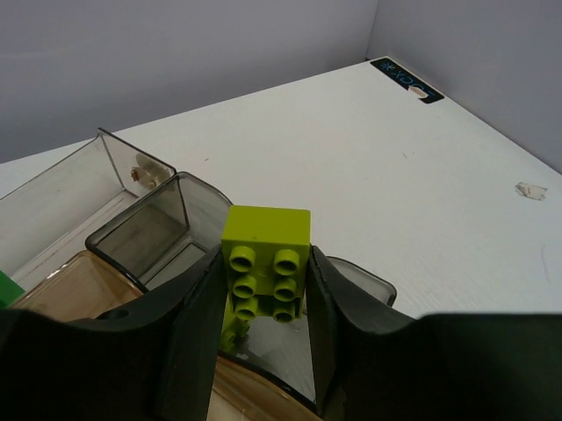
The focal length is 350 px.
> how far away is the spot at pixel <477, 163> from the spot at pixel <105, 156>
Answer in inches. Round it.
14 in or so.
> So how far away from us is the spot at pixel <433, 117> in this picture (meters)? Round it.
Its depth is about 0.40 m.
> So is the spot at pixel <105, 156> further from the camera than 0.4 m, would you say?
No.
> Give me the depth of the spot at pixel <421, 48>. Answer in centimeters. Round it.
I'd say 44 cm.
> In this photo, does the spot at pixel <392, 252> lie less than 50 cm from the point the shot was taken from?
Yes.
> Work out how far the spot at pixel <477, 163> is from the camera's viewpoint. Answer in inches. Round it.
Approximately 14 in.
